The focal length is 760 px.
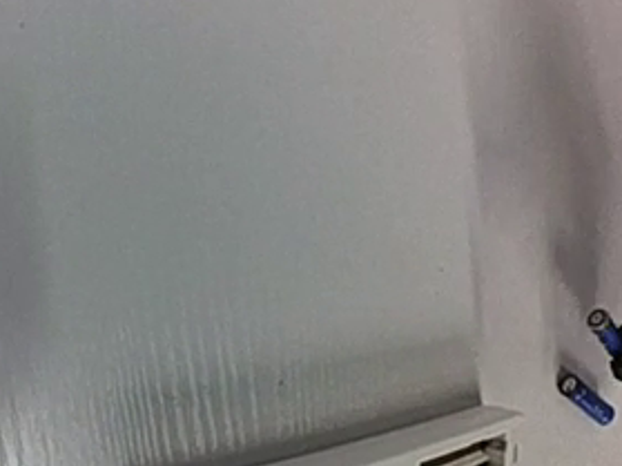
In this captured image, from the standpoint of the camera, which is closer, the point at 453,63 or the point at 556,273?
the point at 453,63

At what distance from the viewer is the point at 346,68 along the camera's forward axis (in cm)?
24.6

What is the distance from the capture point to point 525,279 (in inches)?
12.05

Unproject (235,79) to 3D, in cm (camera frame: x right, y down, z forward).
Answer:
(-2.2, -4.5, 21.8)

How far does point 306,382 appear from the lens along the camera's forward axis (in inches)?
9.18

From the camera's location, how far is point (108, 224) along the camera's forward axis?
0.631 ft

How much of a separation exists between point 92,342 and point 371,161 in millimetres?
111

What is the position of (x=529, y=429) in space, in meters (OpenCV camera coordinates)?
(0.095, 0.083, 0.310)

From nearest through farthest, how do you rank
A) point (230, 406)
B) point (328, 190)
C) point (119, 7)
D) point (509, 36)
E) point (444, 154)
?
point (119, 7)
point (230, 406)
point (328, 190)
point (444, 154)
point (509, 36)

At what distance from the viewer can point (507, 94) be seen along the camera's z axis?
30.1 centimetres

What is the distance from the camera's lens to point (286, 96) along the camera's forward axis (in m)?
0.229

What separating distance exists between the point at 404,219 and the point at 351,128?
1.49 inches

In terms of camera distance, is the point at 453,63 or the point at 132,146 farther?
the point at 453,63

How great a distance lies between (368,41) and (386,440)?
0.132 m

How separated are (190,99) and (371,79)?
0.071 meters

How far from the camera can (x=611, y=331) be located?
32.2cm

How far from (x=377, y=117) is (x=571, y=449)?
0.189 m

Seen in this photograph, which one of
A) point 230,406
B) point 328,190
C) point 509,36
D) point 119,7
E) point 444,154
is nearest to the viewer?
point 119,7

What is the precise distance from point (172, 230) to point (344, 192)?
0.064 metres

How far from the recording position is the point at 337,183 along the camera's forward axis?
242 millimetres

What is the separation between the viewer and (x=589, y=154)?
1.124 feet

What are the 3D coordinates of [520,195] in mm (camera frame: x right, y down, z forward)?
(86, -15, 305)

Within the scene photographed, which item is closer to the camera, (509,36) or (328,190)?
(328,190)
